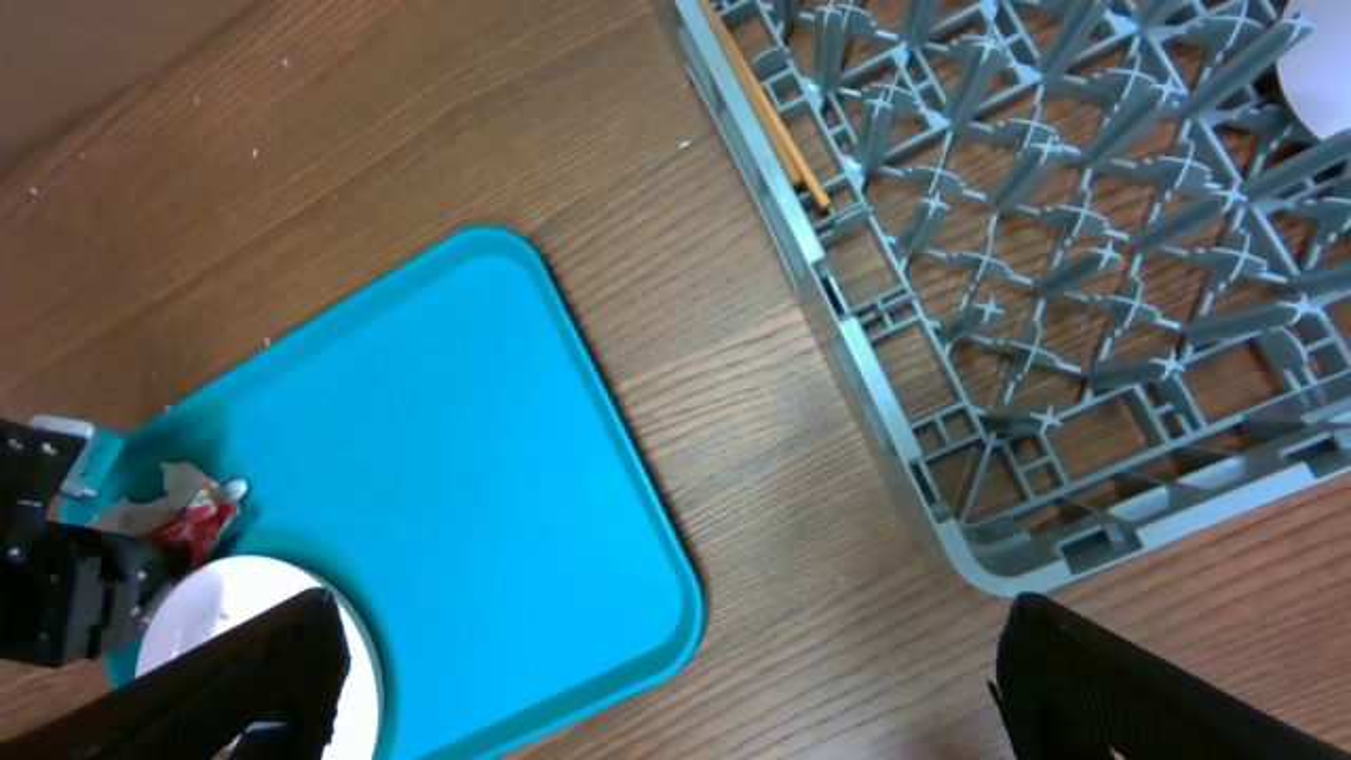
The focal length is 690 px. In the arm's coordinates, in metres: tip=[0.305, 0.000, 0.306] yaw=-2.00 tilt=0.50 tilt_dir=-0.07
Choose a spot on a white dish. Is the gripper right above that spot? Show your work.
White dish: pixel (1320, 74)
Going straight down, the gripper lands at: (772, 458)
Offset right in the image ≈ 0.245 m
Offset up in the image ≈ 0.180 m
Image right, in the arm's axes = (cos(yaw), sin(yaw)) = (cos(-2.00), sin(-2.00)) = (-0.416, -0.909)
Image up, in the arm's axes = (-sin(yaw), cos(yaw)) = (0.909, -0.416)
Move = offset right × image right + offset up × image up = 0.245 × (-0.416, -0.909) + 0.180 × (0.909, -0.416) = (0.062, -0.298) m
New position = tip + move = (0.305, 0.000) + (0.062, -0.298) = (0.367, -0.298) m
Length of the move = √(0.062² + (-0.298)²) = 0.304 m
Lined up (within 0.02 m)? 0.304 ≥ 0.02, so no
